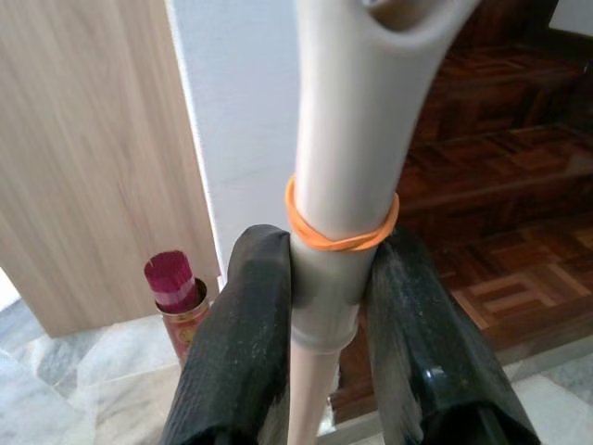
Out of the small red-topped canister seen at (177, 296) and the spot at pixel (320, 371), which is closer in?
spot at pixel (320, 371)
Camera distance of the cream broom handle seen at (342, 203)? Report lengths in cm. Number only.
6.7
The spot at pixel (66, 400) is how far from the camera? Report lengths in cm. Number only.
88.4
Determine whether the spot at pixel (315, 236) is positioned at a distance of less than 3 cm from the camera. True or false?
False.
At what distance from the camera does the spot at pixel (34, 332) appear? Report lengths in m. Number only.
1.042
